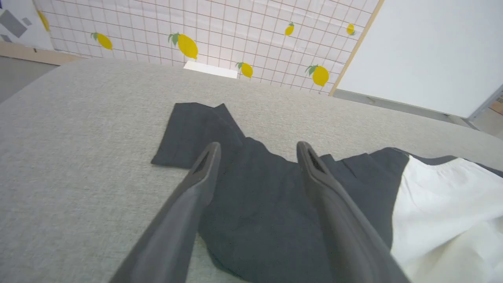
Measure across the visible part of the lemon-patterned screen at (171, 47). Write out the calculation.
Real span ≈ 129.1 cm
Opposite edges: (54, 47), (354, 47)
Span in the image = 354 − 54 = 300 px
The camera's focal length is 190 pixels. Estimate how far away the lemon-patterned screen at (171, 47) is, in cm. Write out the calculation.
Distance = focal length × real span ÷ span in the image = 190 × 129.1 ÷ 300 = 81.8 cm
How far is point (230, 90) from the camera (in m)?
0.332
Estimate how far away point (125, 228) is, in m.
0.148
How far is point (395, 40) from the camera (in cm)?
94.7
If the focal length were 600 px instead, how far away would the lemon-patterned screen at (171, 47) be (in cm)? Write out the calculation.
Distance = focal length × real span ÷ span in the image = 600 × 129.1 ÷ 300 = 258.2 cm
